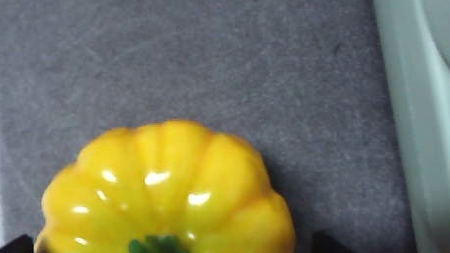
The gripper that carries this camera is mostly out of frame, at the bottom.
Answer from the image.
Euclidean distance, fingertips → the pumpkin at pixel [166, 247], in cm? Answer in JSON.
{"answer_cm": 0.4}
